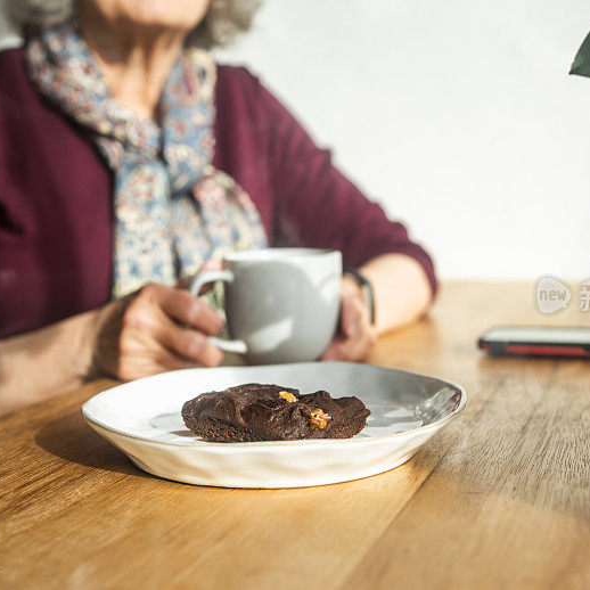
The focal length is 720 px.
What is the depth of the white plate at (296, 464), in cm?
37.7
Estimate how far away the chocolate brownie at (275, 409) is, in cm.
34.7
